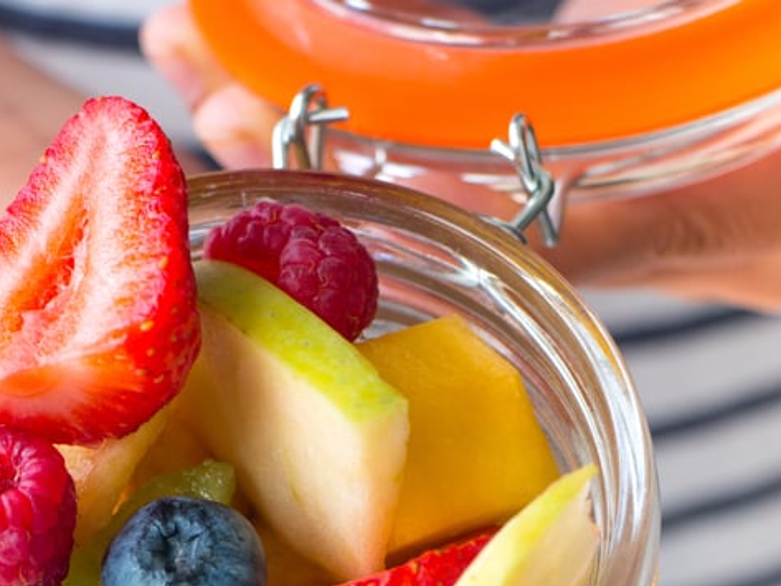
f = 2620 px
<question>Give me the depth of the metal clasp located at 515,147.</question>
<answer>338 mm.</answer>
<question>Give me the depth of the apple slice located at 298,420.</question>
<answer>294 mm.</answer>
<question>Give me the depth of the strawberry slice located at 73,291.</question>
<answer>300 mm.</answer>
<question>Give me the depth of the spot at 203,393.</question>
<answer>311 mm.</answer>
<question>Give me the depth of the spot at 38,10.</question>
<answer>447 mm.</answer>
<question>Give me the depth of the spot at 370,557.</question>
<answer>297 mm.</answer>
